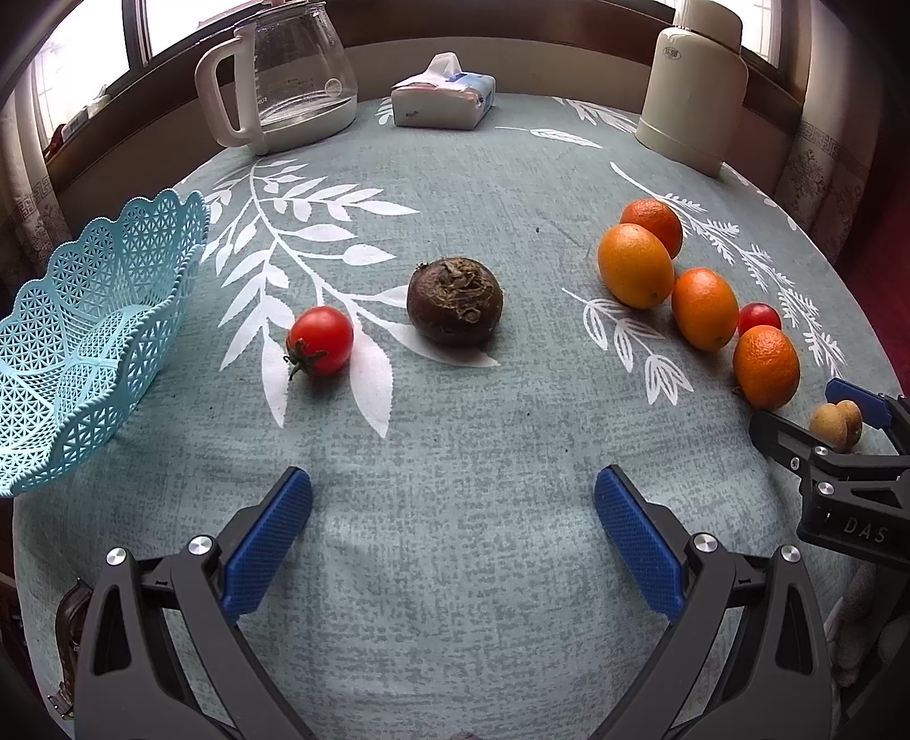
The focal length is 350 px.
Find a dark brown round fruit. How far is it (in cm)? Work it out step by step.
Pixel: (453, 294)
Endpoints: (406, 301), (502, 301)
Size in the image = 502 - 406 = 96 px
Physical size ≈ 3.8 cm
Depth = focal length * physical size / size in the image = 350 * 3.8 / 96 = 13.9 cm
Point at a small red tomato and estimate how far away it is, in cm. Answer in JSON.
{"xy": [320, 337], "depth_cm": 12.1}
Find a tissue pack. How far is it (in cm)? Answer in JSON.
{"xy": [443, 96], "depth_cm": 27.1}
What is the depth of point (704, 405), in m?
0.124
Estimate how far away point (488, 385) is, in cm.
13.1
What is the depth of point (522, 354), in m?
0.140
